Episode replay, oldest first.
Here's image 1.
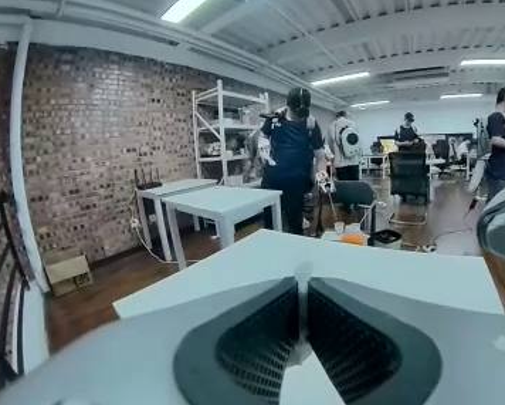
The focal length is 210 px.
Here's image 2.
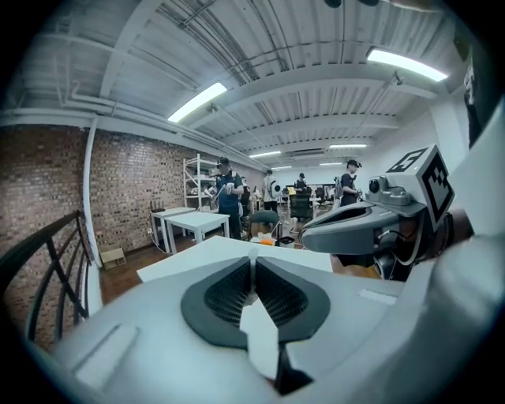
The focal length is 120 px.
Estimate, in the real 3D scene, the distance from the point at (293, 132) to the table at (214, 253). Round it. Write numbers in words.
Four hundred sixty-one centimetres.
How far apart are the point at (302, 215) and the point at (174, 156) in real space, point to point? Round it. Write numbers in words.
Three hundred fifty-four centimetres.
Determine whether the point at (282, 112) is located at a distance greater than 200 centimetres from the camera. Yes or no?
Yes.
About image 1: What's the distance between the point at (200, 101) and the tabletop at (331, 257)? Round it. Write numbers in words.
Three hundred seven centimetres.
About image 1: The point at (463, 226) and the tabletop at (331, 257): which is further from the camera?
The point at (463, 226).
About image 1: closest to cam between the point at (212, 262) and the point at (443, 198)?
The point at (212, 262).
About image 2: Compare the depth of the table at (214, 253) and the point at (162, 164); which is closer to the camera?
The table at (214, 253).
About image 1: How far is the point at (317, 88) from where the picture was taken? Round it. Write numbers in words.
Four hundred fifty-four centimetres.
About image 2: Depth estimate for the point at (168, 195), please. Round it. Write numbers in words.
Two hundred forty-nine centimetres.
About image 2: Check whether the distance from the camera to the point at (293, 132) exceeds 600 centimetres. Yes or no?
No.
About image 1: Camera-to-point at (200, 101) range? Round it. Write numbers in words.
Three hundred centimetres.
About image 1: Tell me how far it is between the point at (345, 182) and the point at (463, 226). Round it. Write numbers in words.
Two hundred sixteen centimetres.
